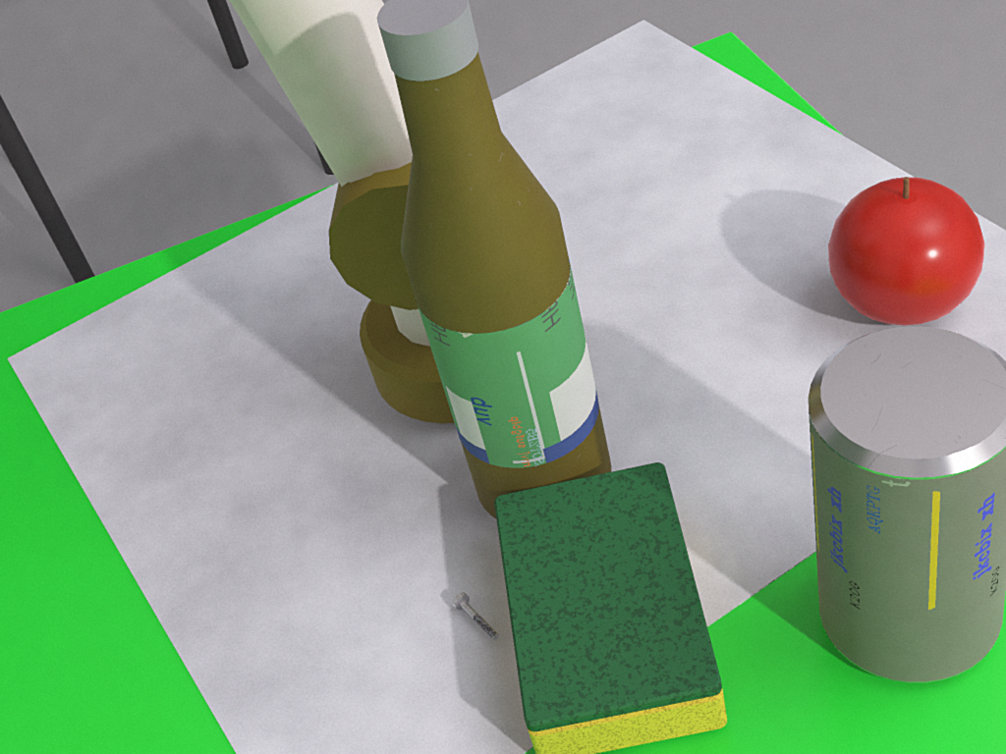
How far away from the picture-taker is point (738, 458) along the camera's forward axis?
1.950 feet

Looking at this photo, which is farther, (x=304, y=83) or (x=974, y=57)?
(x=974, y=57)

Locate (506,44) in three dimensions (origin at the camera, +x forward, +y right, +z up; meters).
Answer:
(2.155, 0.005, 0.513)

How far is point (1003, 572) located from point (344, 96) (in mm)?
296

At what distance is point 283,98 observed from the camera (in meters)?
2.17

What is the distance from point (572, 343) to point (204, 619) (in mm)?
198

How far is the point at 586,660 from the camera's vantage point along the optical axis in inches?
19.83

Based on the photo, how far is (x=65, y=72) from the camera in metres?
2.36

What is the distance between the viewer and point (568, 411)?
54.8 cm

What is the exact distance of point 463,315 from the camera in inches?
19.83

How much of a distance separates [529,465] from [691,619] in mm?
94

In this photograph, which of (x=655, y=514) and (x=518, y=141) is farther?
(x=518, y=141)

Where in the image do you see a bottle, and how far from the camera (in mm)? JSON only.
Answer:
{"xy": [488, 267], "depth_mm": 489}

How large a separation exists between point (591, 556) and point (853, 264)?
0.18 meters

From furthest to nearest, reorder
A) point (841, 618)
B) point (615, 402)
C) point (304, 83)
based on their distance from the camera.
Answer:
point (615, 402)
point (304, 83)
point (841, 618)

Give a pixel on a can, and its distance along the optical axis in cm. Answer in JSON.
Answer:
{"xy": [911, 501], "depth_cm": 43.1}

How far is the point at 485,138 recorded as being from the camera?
472 millimetres

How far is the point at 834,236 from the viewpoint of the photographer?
2.021 feet

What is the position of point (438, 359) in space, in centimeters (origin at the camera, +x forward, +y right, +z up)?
(53.7, -2.5, 0.7)
